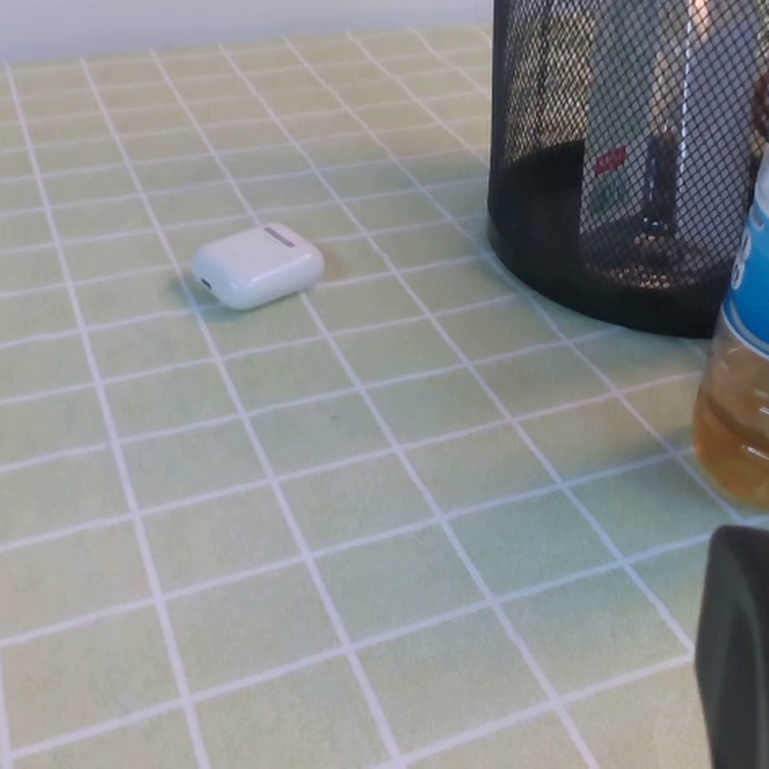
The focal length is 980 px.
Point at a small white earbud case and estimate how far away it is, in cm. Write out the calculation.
Position in the image: (261, 264)
Edges: (202, 285), (315, 247)
Apparent span = sqrt((315 - 202)**2 + (285 - 247)**2) = 119 px
Actual span ~ 5.4 cm
Depth = focal length * actual span / apparent span = 980 * 5.4 / 119 = 44.5 cm
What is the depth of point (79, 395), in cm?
39.2
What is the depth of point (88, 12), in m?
0.686
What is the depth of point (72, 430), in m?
0.375
